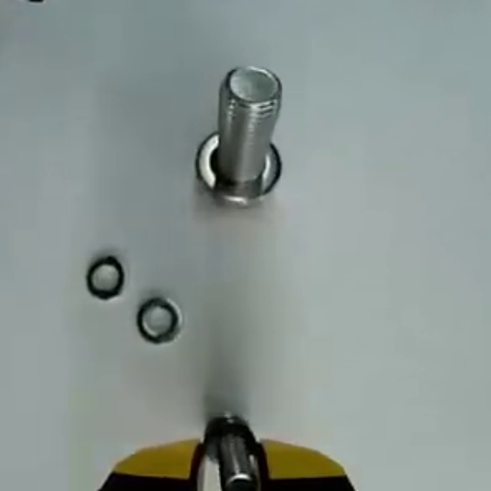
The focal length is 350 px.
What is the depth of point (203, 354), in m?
0.143
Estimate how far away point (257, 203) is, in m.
0.155
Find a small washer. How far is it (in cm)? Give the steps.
Position in the image: (158, 314)
Opposite edges: (159, 297), (159, 344)
Span in pixels = 344 - 297 = 47 px
Real span: about 1.9 cm
Distance from the camera = focal length * real span / span in pixels = 350 * 1.9 / 47 = 14.1 cm
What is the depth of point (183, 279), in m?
0.149
